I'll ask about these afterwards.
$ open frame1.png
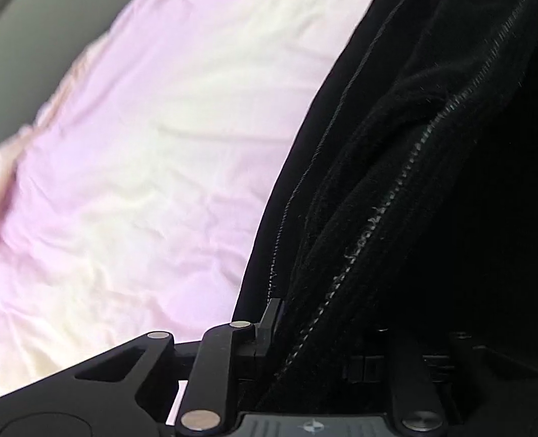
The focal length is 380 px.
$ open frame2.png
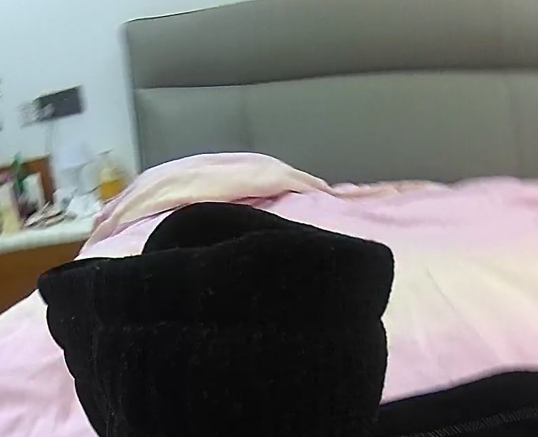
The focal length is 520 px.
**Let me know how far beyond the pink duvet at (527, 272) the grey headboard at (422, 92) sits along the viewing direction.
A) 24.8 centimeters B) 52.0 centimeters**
B

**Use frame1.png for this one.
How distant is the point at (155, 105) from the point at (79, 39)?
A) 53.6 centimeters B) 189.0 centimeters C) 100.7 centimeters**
A

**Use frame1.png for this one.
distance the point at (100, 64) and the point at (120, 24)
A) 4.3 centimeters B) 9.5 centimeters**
B

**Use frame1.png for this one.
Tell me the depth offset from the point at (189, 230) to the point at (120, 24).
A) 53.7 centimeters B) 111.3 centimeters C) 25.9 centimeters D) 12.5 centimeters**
C

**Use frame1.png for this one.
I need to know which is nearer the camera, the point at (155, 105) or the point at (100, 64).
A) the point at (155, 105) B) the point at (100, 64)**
A

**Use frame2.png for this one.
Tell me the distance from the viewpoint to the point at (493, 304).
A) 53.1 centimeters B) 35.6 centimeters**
A

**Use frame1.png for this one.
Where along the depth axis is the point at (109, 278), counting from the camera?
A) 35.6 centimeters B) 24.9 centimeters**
A

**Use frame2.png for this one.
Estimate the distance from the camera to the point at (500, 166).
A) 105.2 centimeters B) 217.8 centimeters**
A

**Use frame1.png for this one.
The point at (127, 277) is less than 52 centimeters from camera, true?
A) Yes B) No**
A

